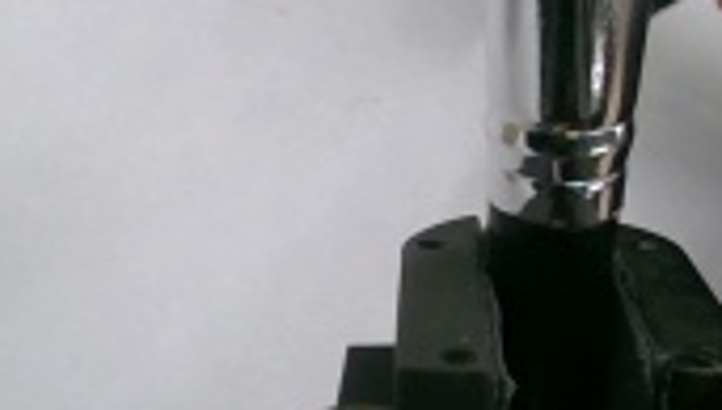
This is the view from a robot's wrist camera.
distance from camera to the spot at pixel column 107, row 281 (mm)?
196 mm
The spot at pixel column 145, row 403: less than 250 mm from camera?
yep
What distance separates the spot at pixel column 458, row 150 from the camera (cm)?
27.9 cm
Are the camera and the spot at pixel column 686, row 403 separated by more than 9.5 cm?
nope
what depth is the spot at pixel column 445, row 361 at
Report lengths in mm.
77 mm
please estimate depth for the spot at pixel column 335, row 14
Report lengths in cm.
28.0 cm
